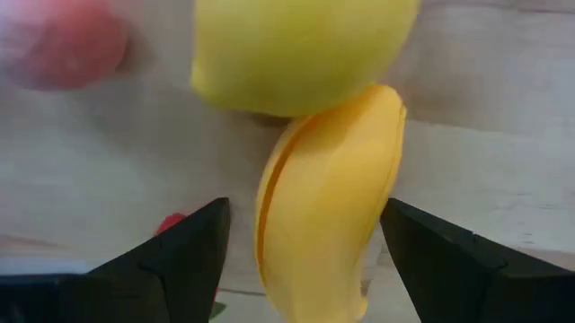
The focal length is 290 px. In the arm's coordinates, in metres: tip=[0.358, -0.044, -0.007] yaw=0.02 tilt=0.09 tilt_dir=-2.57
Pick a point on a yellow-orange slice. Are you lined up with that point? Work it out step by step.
Yellow-orange slice: pixel (324, 223)
Where the gripper would land: (314, 211)
Gap right in the image ≈ 0.001 m
Gap up in the image ≈ 0.014 m (measured in the arm's xy plane; from this camera angle, the point appears below the landing spot)
Image right, in the arm's axes = (cos(yaw), sin(yaw)) = (cos(0.02), sin(0.02)) = (1.000, 0.020)
Image up, in the arm's axes = (-sin(yaw), cos(yaw)) = (-0.020, 1.000)
Move = gap right × image right + gap up × image up = 0.001 × (1.000, 0.020) + 0.014 × (-0.020, 1.000) = (0.001, 0.014) m
Goal = tip + move = (0.358, -0.044) + (0.001, 0.014) = (0.359, -0.030) m
Distance to move = √(0.001² + 0.014²) = 0.014 m
Lined up (within 0.02 m)? 0.014 < 0.02, so yes
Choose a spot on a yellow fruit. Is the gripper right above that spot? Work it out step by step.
Yellow fruit: pixel (296, 54)
Where the gripper would land: (314, 211)
Gap right in the image ≈ -0.007 m
Gap up in the image ≈ 0.056 m
Image right, in the arm's axes = (cos(yaw), sin(yaw)) = (cos(0.02), sin(0.02)) = (1.000, 0.020)
Image up, in the arm's axes = (-sin(yaw), cos(yaw)) = (-0.020, 1.000)
Move = gap right × image right + gap up × image up = -0.007 × (1.000, 0.020) + 0.056 × (-0.020, 1.000) = (-0.008, 0.056) m
Goal = tip + move = (0.358, -0.044) + (-0.008, 0.056) = (0.350, 0.012) m
Distance to move = √((-0.008)² + 0.056²) = 0.057 m
Lined up (within 0.02 m)? 0.057 ≥ 0.02, so no
